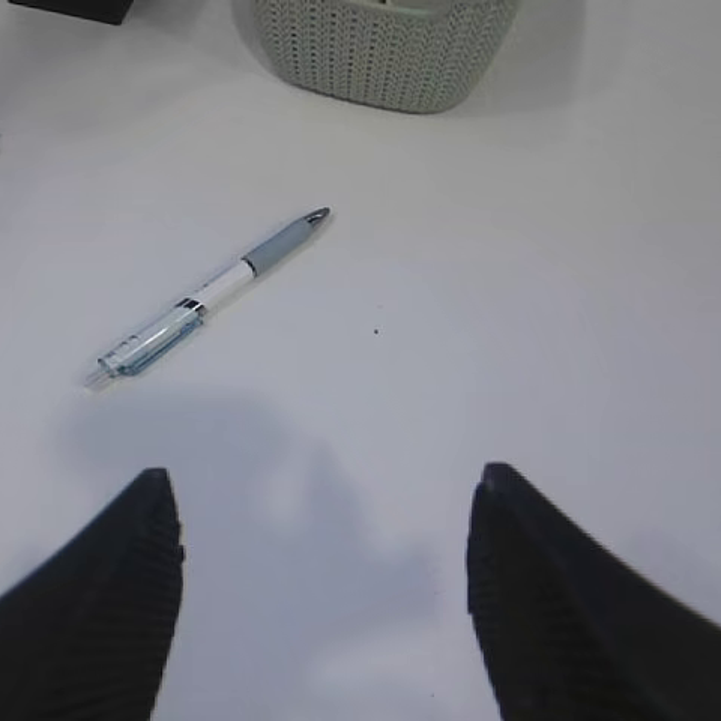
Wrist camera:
approach-axis distance from the jaw tips to the grey pen at (147, 344)	20 cm
required lateral move for the grey pen at (147, 344)	left
